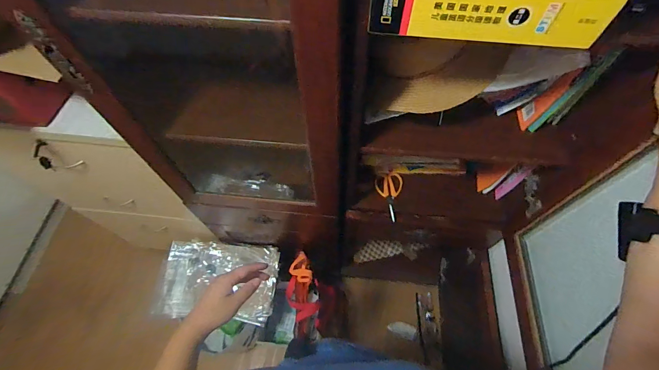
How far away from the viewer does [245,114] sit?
106.0 cm

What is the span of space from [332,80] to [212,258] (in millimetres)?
1015

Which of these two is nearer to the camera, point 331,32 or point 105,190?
point 331,32

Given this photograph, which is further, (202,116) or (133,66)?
(202,116)

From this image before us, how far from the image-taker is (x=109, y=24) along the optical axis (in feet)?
1.899

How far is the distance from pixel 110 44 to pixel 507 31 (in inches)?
25.38

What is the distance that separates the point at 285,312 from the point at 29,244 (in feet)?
5.987

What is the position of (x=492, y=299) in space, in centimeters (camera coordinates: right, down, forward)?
(48.9, 34.4, 97.5)

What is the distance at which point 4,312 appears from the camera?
6.567ft

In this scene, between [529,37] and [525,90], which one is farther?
[525,90]

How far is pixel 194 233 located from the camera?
1432 mm

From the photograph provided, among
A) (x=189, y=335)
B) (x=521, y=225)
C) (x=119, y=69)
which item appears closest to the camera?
(x=189, y=335)

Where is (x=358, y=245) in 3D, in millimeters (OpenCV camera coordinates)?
(130, 276, 1478)

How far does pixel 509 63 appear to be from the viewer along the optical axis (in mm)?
555

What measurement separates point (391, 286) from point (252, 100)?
1033 mm

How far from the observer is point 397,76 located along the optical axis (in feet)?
2.000

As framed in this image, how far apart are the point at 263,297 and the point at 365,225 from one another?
0.542m

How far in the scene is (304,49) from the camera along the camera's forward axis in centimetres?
43.7

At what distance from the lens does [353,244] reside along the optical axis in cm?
147.4

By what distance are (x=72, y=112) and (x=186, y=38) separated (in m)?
0.372

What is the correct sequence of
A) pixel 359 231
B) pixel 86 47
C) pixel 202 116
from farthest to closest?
pixel 359 231 → pixel 202 116 → pixel 86 47

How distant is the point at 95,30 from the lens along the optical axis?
549 millimetres

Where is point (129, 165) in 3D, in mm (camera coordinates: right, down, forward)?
(-656, -62, 1066)
